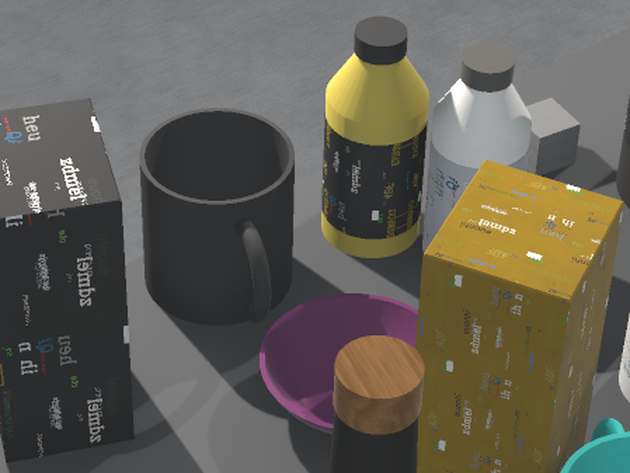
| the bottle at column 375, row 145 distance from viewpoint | 106.5 cm |
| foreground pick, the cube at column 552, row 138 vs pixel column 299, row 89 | The cube at column 552, row 138 |
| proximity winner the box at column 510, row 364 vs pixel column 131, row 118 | The box at column 510, row 364 |
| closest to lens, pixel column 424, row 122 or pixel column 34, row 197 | Pixel column 34, row 197 |
